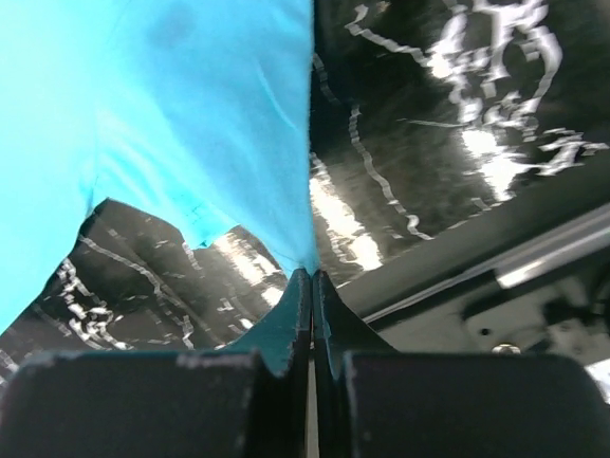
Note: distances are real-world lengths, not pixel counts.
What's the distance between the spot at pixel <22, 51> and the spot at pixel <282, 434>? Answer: 26.5 cm
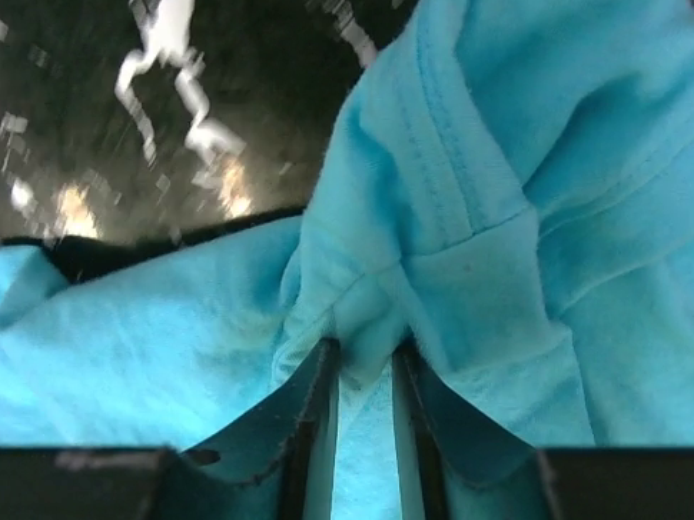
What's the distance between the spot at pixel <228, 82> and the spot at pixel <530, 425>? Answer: 11.3 cm
